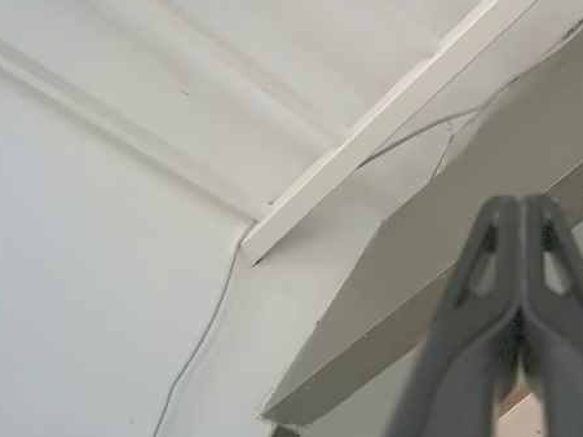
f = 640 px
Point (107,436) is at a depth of 1.057 meters.
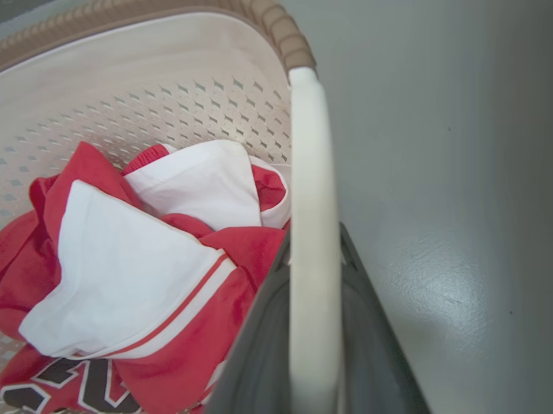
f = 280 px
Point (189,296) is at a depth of 0.187 meters.
